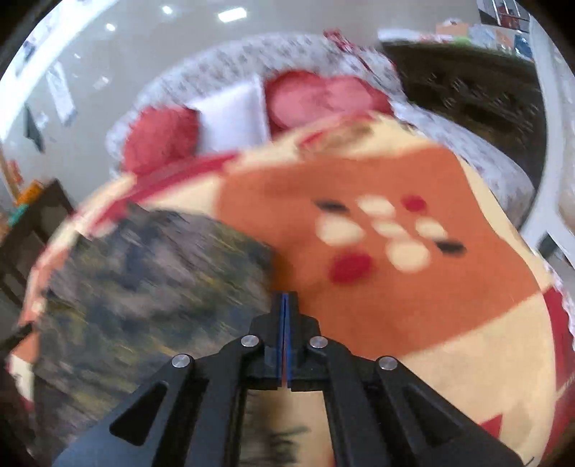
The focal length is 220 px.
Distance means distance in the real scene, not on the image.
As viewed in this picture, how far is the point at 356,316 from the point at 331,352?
95mm

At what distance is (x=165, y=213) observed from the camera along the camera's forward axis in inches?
8.38

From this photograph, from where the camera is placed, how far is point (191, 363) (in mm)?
65

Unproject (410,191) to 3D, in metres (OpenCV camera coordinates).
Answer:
(0.151, -0.061, 0.238)

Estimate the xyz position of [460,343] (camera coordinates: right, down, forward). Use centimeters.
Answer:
(13.7, 8.2, 12.2)

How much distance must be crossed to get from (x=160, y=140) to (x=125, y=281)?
0.561 m

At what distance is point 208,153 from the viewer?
0.599m

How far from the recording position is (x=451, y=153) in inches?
9.93

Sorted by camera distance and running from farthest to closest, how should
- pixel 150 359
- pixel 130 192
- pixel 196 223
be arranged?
pixel 130 192
pixel 196 223
pixel 150 359

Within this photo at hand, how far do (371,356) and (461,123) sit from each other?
93.1 cm

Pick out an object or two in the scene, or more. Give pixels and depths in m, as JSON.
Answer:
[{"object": "blanket", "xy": [413, 287], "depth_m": 0.154}, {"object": "garment", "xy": [151, 272], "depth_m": 0.176}]

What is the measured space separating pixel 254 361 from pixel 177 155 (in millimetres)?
645

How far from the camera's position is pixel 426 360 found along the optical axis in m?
0.130

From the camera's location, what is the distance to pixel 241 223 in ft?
0.680

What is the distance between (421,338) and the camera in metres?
0.139

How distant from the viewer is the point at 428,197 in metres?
0.230

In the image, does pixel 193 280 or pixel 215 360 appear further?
pixel 193 280

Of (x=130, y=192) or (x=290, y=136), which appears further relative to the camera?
(x=290, y=136)
